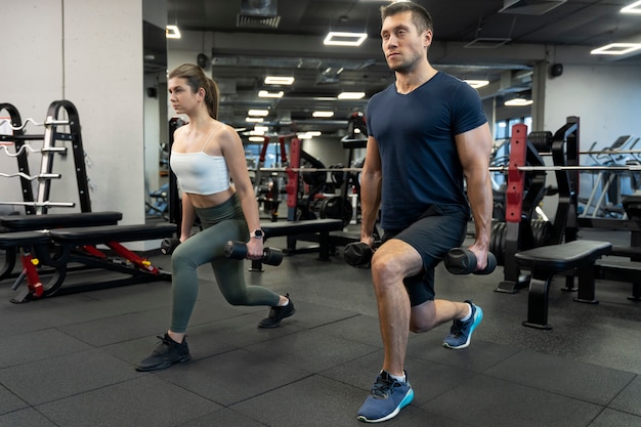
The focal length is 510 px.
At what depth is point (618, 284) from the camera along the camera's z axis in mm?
4172

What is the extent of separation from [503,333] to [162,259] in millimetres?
3599

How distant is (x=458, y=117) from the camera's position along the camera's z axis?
1704 millimetres

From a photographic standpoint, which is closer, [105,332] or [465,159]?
[465,159]

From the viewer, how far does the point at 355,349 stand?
2.42 m

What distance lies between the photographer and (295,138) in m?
5.66

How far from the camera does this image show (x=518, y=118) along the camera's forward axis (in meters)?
15.2

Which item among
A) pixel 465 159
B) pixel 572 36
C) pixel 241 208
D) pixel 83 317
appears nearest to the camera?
pixel 465 159

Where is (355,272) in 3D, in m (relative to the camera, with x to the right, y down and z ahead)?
(0.32, 0.53, 4.56)

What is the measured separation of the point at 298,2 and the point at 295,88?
7.02 meters

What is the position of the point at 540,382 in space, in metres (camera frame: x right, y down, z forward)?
(0.87, 0.67, 2.02)

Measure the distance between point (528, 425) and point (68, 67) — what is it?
16.6 feet

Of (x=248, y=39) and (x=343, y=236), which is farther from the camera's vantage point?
(x=248, y=39)

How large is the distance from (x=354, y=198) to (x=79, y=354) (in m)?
7.11

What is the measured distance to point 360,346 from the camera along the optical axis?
247 cm

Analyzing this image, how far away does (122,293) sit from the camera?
3.65m

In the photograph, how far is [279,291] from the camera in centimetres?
379

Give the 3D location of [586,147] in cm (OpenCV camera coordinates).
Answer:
(523, -129, 1002)

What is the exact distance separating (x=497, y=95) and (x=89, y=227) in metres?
13.0

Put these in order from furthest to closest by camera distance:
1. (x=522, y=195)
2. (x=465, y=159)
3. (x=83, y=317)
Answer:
(x=522, y=195) → (x=83, y=317) → (x=465, y=159)

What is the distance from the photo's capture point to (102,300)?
3.43 metres

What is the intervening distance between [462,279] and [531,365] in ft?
6.89

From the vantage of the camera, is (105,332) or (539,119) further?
(539,119)
